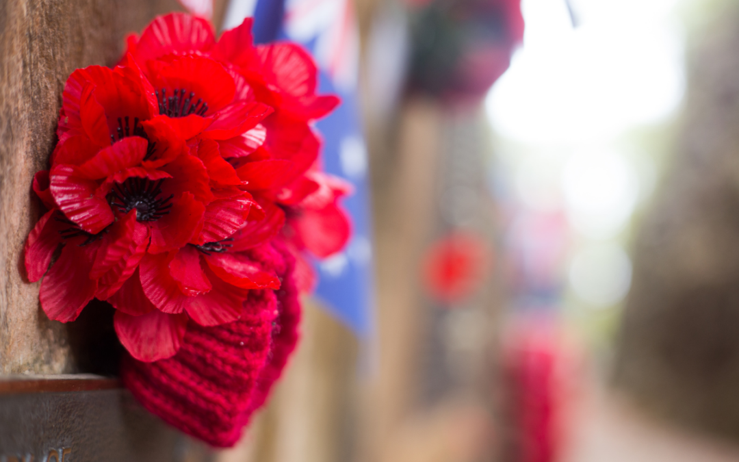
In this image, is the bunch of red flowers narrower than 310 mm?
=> Yes.
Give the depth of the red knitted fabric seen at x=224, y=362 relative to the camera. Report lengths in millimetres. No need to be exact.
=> I'd say 283 mm.
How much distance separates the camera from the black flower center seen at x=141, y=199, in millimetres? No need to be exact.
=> The black flower center seen at x=141, y=199 sits about 263 mm away.
